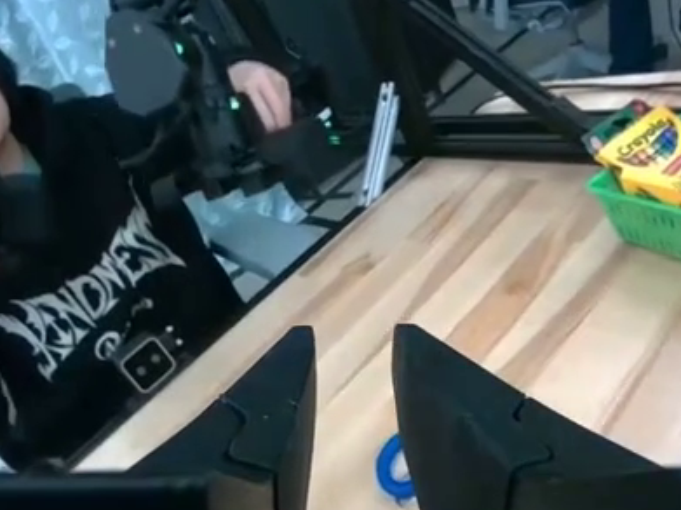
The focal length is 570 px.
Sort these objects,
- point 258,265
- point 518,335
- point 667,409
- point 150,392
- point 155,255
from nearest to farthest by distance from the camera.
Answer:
point 667,409 < point 518,335 < point 150,392 < point 155,255 < point 258,265

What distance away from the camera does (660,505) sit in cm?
4.0

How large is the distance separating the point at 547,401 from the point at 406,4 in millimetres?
438

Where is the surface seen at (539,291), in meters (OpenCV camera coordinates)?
(0.158, 0.029, 0.461)

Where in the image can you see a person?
(20, 282)

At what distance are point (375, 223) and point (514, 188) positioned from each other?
0.156 meters

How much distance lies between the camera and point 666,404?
34.3 centimetres

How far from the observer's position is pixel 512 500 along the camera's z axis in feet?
0.200

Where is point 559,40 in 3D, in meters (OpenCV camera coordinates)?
(0.964, -0.944, 2.551)

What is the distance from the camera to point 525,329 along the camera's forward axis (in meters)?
0.435

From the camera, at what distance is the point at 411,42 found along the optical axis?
69.3cm

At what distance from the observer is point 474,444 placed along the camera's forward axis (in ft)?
0.228

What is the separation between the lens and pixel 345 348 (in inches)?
19.81

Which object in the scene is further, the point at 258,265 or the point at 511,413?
the point at 258,265

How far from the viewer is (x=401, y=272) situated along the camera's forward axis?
0.560 meters

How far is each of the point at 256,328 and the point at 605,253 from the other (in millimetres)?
331

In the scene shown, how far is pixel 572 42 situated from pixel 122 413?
2.514 metres

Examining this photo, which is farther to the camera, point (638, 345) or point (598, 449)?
point (638, 345)
